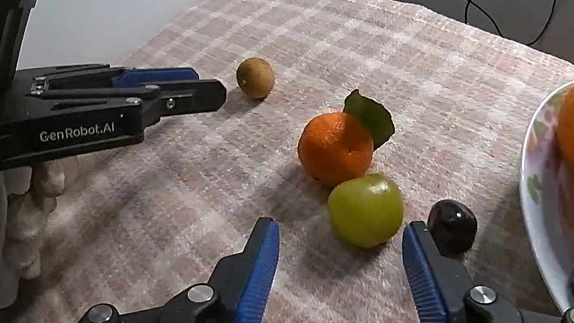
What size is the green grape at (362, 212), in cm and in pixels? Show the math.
Actual size ≈ 3.3 cm
Edges: (330, 221), (402, 201)
Apparent size = √((402 − 330)² + (221 − 201)²) = 75 px
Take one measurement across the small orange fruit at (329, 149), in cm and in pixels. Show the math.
Actual size ≈ 3.7 cm
Edges: (300, 161), (370, 134)
Apparent size = √((370 − 300)² + (161 − 134)²) = 75 px
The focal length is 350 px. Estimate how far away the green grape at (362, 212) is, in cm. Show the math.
Distance = focal length × actual size / apparent size = 350 × 3.3 / 75 = 15.4 cm
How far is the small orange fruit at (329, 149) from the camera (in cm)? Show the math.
Distance = focal length × actual size / apparent size = 350 × 3.7 / 75 = 17.3 cm
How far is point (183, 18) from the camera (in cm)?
34.5
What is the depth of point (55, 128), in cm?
9.9
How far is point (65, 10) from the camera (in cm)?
25.7
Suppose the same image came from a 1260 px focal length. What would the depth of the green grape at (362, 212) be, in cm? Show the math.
Distance = focal length × actual size / apparent size = 1260 × 3.3 / 75 = 55.4 cm
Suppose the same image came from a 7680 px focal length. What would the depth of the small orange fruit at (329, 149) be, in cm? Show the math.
Distance = focal length × actual size / apparent size = 7680 × 3.7 / 75 = 378.9 cm
